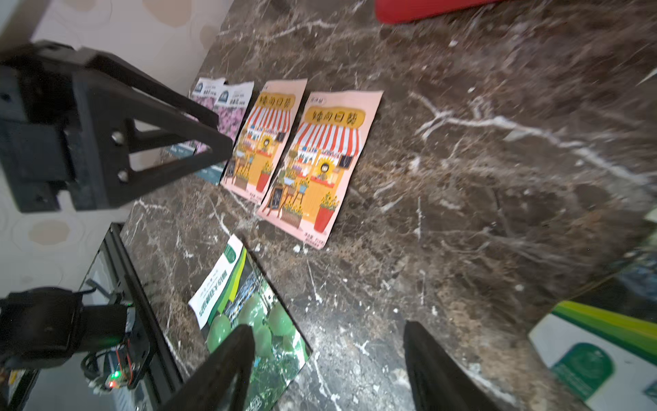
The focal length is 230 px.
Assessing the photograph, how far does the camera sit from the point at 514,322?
5.91 inches

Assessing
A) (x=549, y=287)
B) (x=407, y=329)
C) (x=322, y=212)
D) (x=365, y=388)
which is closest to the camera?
(x=407, y=329)

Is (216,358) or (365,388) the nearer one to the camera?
(216,358)

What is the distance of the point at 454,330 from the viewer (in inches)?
6.50

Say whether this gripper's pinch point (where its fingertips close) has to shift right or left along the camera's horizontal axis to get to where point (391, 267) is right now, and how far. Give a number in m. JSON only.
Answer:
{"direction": "right", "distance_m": 0.055}

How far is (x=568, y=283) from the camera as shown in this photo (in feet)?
0.47

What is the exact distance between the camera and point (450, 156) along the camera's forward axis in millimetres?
199

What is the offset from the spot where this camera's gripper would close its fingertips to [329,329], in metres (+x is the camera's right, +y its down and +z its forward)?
(0.001, 0.058, 0.118)

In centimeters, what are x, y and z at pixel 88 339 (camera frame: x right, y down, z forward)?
(-35.3, 18.7, 33.9)

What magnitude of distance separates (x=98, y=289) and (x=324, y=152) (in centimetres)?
51.0

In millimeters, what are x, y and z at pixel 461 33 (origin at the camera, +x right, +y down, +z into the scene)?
(132, -156, 224)

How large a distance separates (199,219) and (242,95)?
0.21m

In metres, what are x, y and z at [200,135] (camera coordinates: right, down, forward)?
(-0.084, -0.042, 0.151)

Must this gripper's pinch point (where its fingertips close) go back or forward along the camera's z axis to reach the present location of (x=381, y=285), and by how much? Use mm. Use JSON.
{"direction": "forward", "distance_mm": 105}

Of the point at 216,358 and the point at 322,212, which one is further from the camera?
the point at 322,212

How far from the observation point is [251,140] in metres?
0.35

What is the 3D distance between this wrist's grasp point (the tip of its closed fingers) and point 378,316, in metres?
0.11

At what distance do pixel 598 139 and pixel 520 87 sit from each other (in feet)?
0.21

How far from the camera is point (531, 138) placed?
0.17 metres

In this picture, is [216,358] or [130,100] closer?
[216,358]

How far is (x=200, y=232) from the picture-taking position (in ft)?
1.21

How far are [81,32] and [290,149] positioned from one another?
0.52m

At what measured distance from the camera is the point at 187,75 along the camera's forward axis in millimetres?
602

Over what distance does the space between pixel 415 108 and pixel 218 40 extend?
540 mm

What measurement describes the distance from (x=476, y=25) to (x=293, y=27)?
285 millimetres

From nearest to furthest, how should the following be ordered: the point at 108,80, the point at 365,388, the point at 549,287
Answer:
1. the point at 108,80
2. the point at 549,287
3. the point at 365,388

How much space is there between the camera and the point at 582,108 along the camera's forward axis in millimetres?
161
